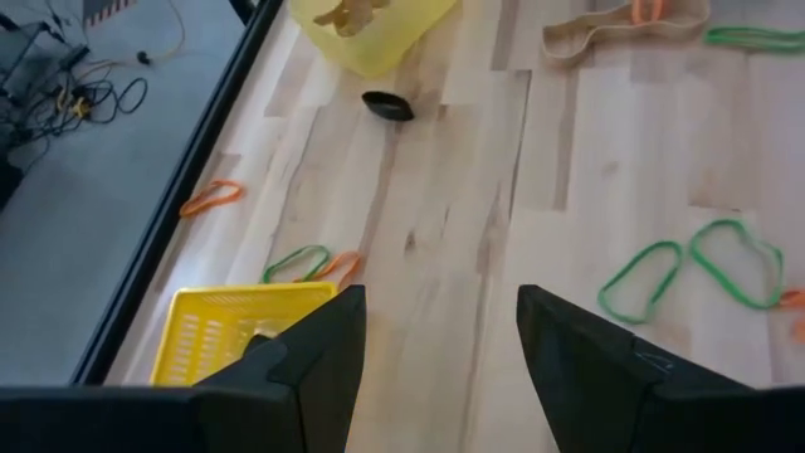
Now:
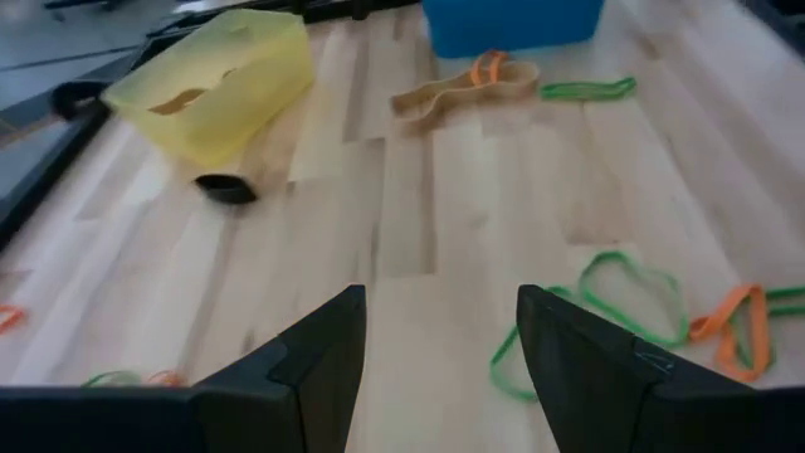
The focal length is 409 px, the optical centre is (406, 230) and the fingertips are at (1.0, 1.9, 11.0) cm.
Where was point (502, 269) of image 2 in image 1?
[624, 219]
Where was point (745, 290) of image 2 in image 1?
out of view
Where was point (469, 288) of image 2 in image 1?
[592, 229]
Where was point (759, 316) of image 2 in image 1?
out of view
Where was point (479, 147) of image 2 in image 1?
[624, 93]
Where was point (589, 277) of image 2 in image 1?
[701, 239]
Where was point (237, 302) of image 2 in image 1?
[400, 206]
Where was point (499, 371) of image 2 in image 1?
[608, 297]
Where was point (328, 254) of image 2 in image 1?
[475, 180]
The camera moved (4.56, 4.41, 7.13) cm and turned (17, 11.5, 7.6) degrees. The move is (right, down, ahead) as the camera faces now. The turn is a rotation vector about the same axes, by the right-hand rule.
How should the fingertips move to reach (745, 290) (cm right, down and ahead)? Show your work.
In image 1: out of view, so can't triangulate
Estimated depth ≈ 22.0 cm
Right of the camera ≈ 18.5 cm
Down from the camera ≈ 3.3 cm
From the fingertips = (right, down, depth) - fingertips = (18.5, 3.3, 22.0) - (1.0, 1.9, 11.0) = (17.5, 1.4, 11.0) cm
Between the fingers? no
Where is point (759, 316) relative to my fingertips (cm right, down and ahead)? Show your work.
In image 1: out of view, so can't triangulate
Estimated depth ≈ 21.5 cm
Right of the camera ≈ 18.8 cm
Down from the camera ≈ 4.6 cm
From the fingertips = (right, down, depth) - fingertips = (18.8, 4.6, 21.5) - (1.0, 1.9, 11.0) = (17.8, 2.7, 10.5) cm
Between the fingers? no
